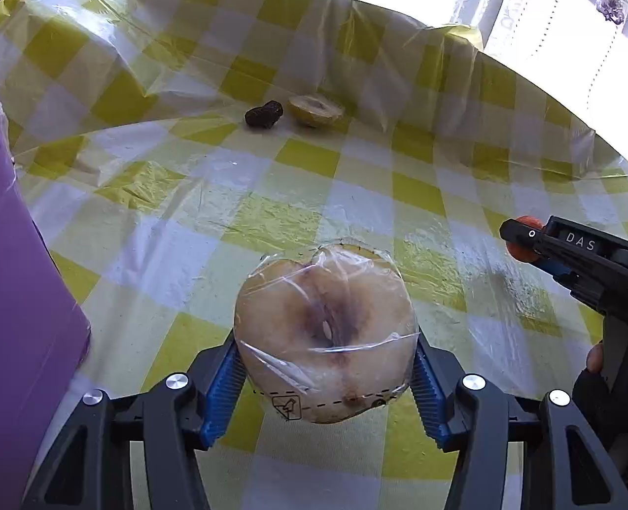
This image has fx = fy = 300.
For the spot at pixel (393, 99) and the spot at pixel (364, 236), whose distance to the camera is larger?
The spot at pixel (393, 99) is further away.
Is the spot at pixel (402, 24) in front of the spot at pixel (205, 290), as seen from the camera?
no
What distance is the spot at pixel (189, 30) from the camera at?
I'd say 290 millimeters.
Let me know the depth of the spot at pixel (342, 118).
The camera is 356 millimeters from the spot at pixel (342, 118).
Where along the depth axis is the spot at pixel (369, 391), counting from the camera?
Maybe 86 millimeters.
